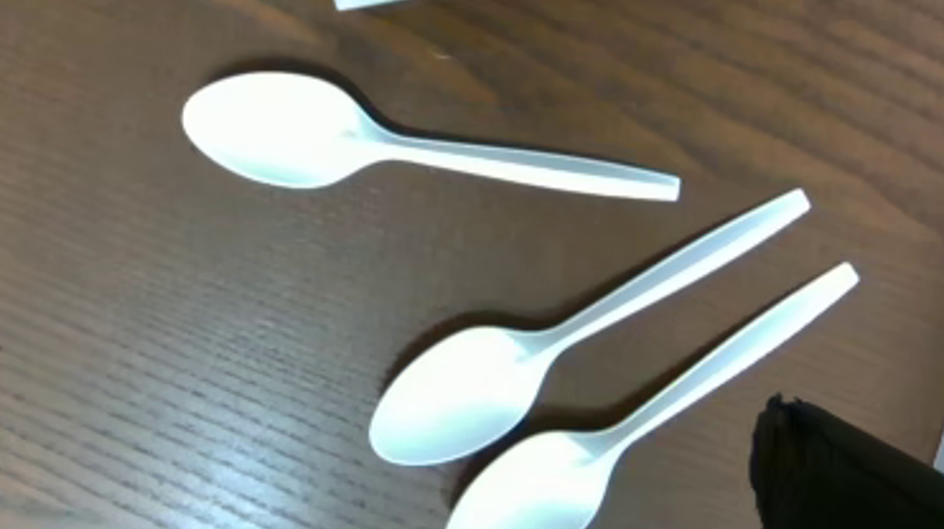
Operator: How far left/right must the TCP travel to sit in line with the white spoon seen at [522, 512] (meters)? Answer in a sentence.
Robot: To line the gripper up with the white spoon seen at [522, 512], it needs to move 0.056 m right.
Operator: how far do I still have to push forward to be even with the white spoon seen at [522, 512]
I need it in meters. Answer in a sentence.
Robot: The gripper's remaining advance to be level with the white spoon seen at [522, 512] is 0.124 m.
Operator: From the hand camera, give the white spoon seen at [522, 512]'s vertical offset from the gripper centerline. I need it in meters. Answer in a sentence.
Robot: In the end effector frame, the vertical misalignment between the approach axis and the white spoon seen at [522, 512] is 0.158 m down.
